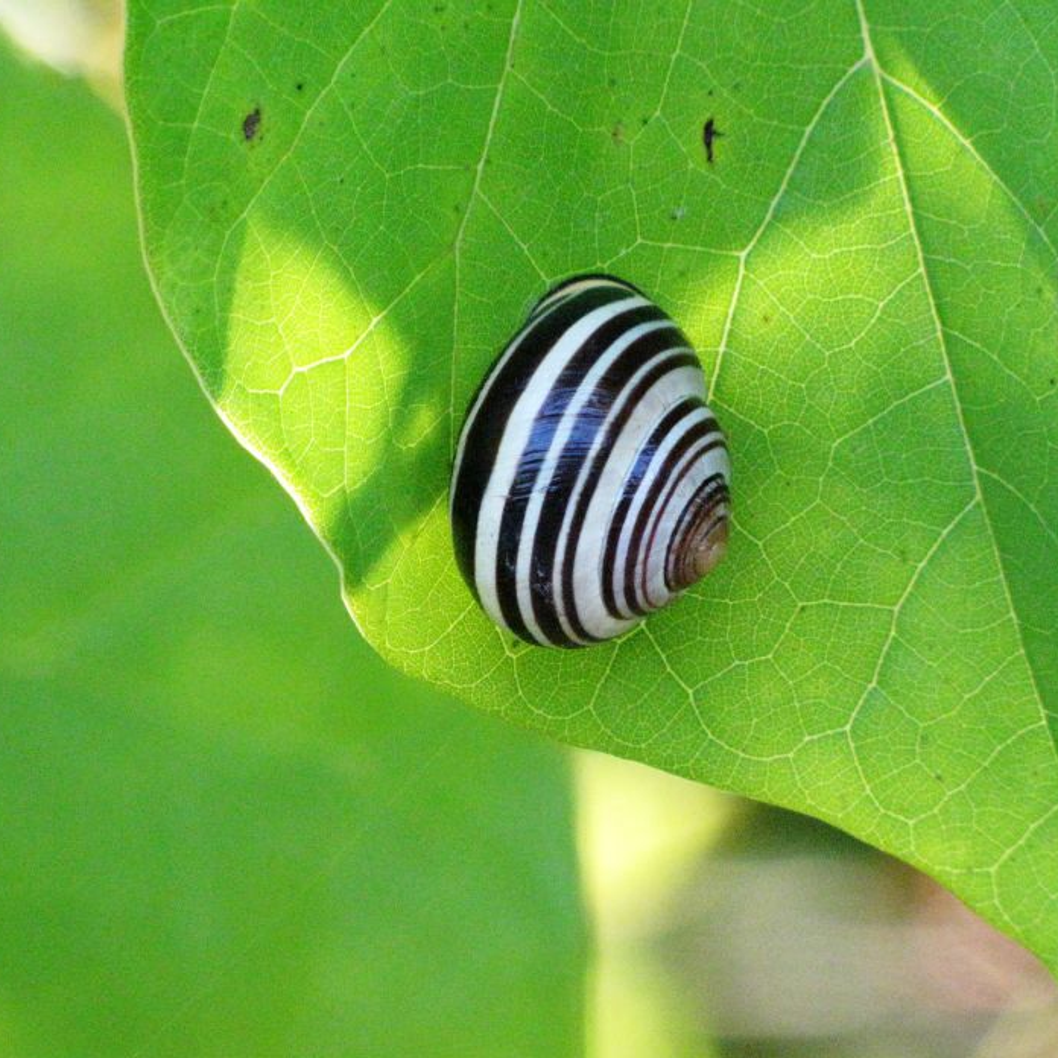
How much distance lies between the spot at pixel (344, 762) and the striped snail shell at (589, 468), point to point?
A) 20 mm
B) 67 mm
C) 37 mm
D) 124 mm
C
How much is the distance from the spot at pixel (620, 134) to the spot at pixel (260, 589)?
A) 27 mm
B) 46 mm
B
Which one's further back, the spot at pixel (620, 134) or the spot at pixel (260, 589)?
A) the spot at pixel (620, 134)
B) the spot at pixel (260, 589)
B
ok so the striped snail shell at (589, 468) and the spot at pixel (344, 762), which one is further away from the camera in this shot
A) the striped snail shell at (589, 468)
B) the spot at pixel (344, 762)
B
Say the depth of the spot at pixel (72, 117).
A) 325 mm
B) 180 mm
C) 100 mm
C
